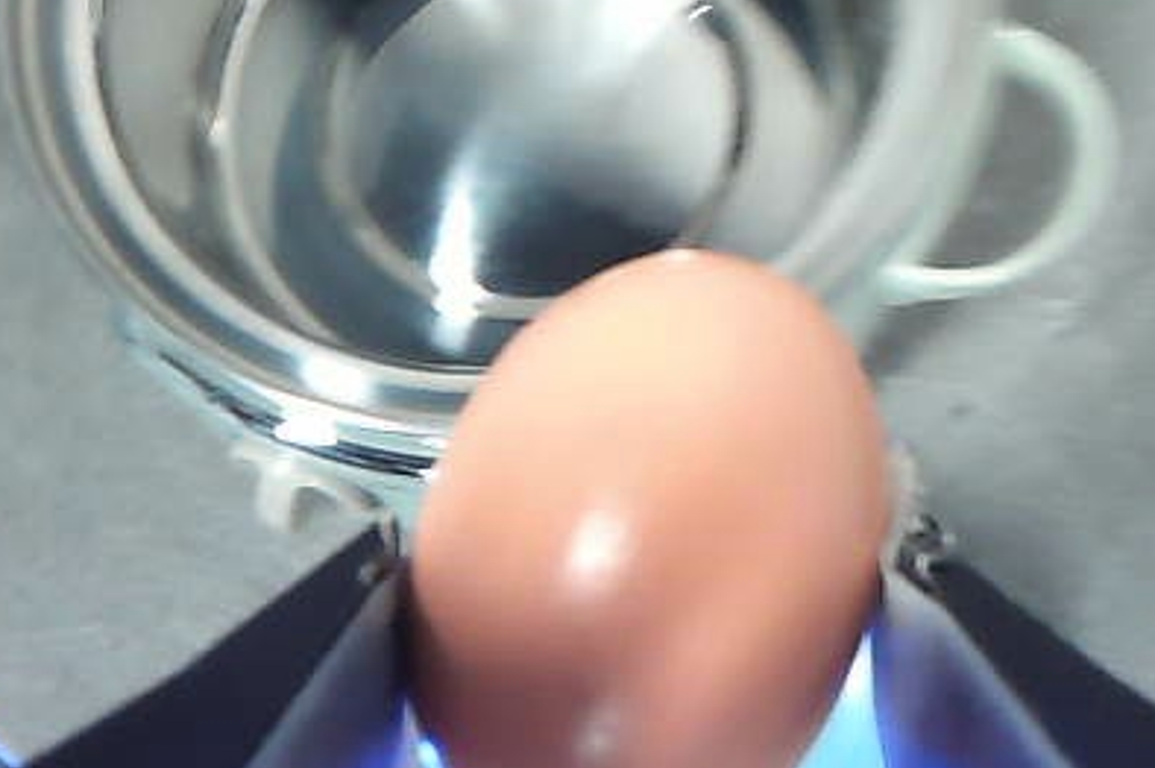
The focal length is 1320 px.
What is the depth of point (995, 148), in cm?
44.9
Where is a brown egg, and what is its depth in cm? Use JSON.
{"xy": [655, 520], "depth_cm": 11.3}
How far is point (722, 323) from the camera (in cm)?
12.5
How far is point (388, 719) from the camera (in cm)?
12.0
